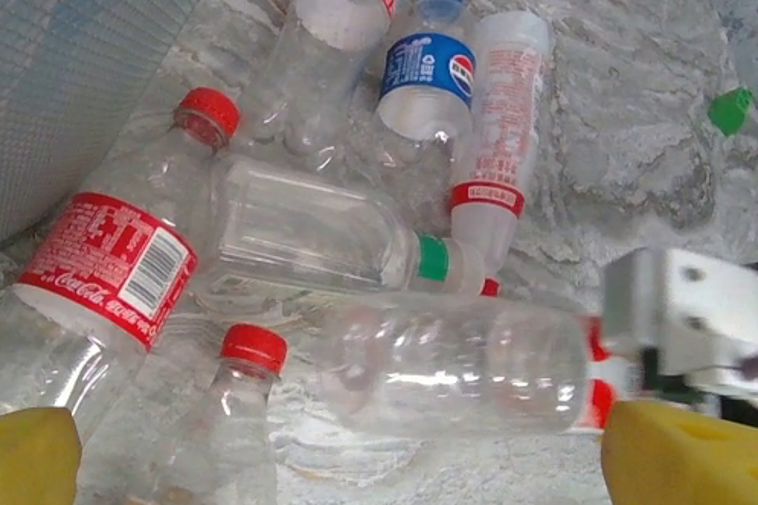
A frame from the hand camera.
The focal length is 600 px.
If the aim is to nudge the red cap @ x=249, y=342 so it ends up nearer the blue-capped bottle @ x=429, y=78, should the gripper contact the red cap @ x=249, y=342 on its left or right side from the camera's perspective? Format: JSON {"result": "left"}
Pushing the blue-capped bottle @ x=429, y=78 in a straight line until it touches the red cap @ x=249, y=342: which way does the blue-capped bottle @ x=429, y=78 travel in the camera's view, right or left? Format: JSON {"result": "left"}
